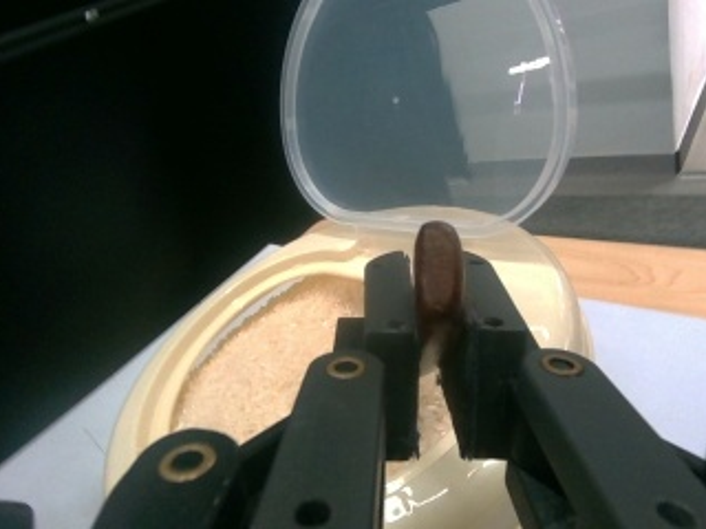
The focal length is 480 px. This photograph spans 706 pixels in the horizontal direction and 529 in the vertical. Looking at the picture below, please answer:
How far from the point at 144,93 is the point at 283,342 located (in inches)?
43.03

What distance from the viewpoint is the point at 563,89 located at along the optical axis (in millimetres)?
157

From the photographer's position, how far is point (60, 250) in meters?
1.066

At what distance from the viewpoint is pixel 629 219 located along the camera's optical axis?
1486 mm

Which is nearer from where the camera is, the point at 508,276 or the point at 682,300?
the point at 508,276

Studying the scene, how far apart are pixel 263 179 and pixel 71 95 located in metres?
0.495

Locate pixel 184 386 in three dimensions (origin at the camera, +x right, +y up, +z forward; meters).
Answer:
(-0.077, -0.056, 0.223)

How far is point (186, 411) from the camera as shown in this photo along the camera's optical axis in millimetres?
213

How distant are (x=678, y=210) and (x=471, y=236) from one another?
155.6cm

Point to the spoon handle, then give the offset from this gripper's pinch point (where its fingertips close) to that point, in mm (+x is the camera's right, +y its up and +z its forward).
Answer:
(437, 270), offset (1, 7, -23)

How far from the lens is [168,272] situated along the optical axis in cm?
123.0

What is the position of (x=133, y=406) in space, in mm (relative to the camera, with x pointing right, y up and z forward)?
(-94, -61, 211)

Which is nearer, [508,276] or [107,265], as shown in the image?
[508,276]

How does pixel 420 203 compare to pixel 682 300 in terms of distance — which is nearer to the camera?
pixel 420 203

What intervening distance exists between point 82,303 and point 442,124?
1118 mm

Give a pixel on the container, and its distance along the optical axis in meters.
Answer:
[179, 353], 0.236 meters

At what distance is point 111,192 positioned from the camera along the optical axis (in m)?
1.119

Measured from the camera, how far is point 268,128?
136.7cm

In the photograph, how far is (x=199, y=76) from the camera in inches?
47.99
